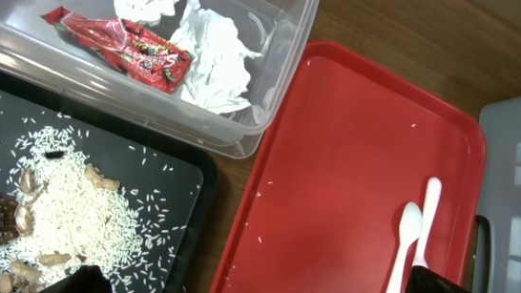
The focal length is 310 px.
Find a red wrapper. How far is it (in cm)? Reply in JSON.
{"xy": [129, 43], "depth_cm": 29.9}
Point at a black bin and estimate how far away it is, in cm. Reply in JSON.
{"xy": [172, 163], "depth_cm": 31.8}
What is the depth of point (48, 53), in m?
0.22
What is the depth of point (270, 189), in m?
0.34
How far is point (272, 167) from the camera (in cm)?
34.7
